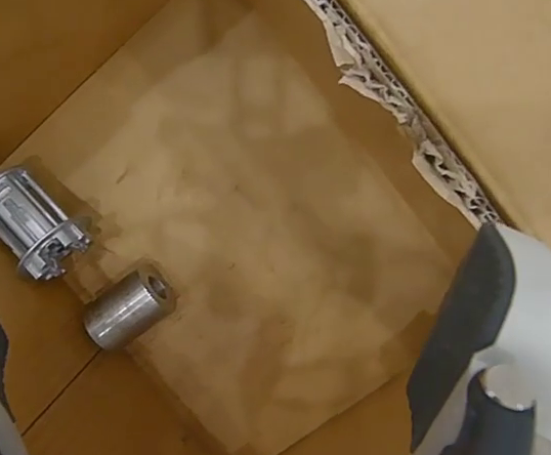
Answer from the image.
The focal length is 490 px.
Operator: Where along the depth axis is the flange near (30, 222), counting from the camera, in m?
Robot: ~0.292 m
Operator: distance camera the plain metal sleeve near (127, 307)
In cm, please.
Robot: ~30.9 cm
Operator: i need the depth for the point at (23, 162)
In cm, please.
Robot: ~32.6 cm
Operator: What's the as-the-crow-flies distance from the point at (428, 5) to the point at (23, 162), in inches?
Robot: ~11.2 in
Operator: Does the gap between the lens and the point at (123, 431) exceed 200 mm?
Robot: yes
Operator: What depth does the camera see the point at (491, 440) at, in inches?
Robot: ~2.9 in
